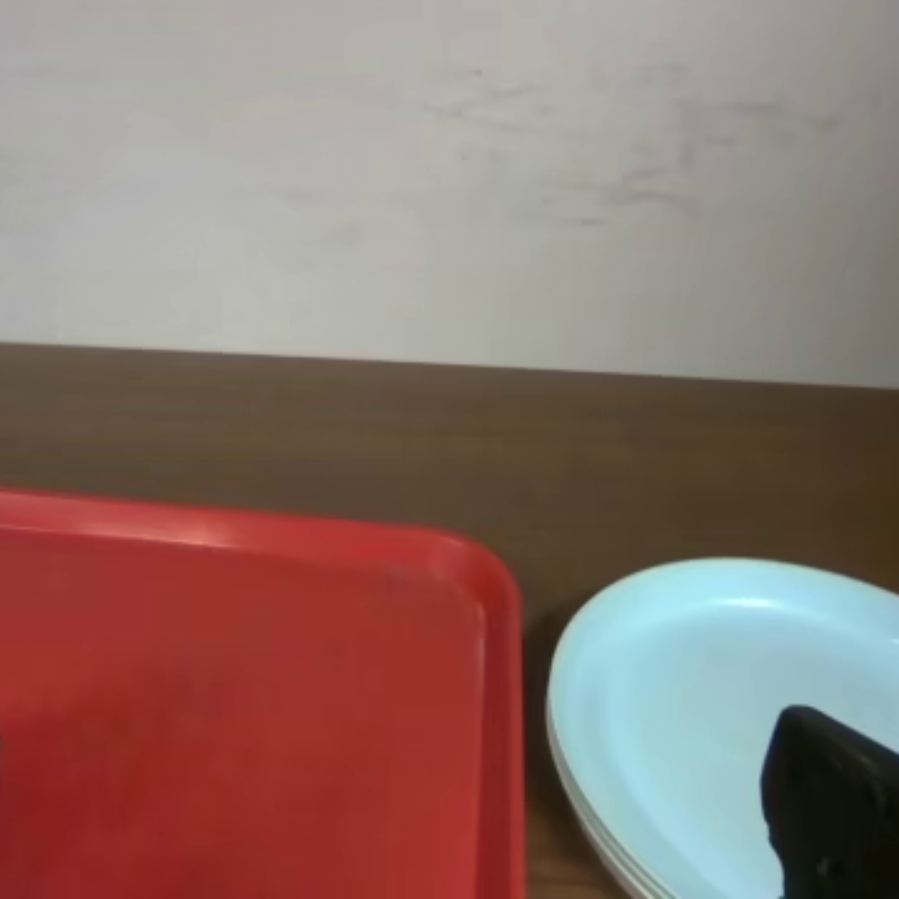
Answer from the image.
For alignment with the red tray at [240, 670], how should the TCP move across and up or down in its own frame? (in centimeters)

left: 5.7 cm, then down: 15.2 cm

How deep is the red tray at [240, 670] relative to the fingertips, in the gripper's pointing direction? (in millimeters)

194 mm

